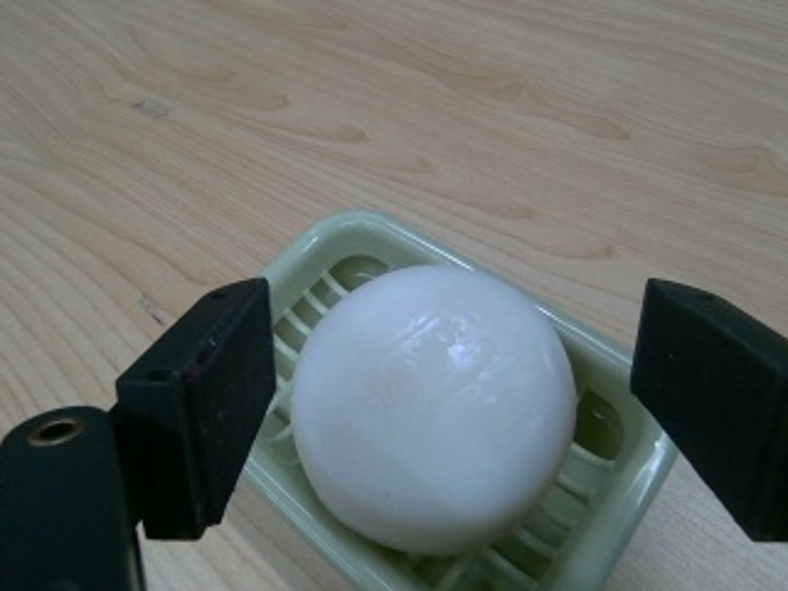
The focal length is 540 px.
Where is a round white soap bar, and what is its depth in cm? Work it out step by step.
Pixel: (434, 382)
Endpoints: (370, 281), (497, 535)
Apparent size = √((497 − 370)² + (535 − 281)²) = 284 px
Actual size ≈ 6.3 cm
Depth = focal length × actual size ÷ apparent size = 540 × 6.3 ÷ 284 = 12.0 cm
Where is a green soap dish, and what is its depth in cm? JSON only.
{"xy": [562, 547], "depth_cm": 12.0}
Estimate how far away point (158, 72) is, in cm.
28.6
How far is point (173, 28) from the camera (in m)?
0.308
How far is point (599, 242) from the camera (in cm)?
19.5
